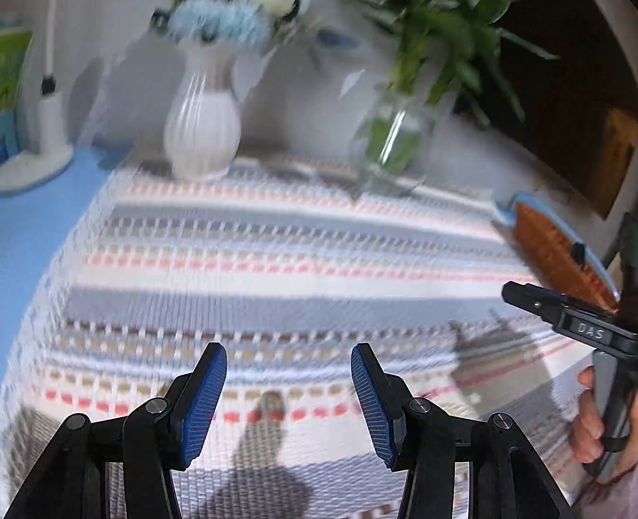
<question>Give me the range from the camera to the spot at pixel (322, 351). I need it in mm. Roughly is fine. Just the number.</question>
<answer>192</answer>
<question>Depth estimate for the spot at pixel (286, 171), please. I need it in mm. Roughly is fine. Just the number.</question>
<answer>404</answer>
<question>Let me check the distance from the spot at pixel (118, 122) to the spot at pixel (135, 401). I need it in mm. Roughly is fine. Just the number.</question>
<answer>452</answer>
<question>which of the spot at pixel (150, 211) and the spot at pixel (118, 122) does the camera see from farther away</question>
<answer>spot at pixel (118, 122)</answer>
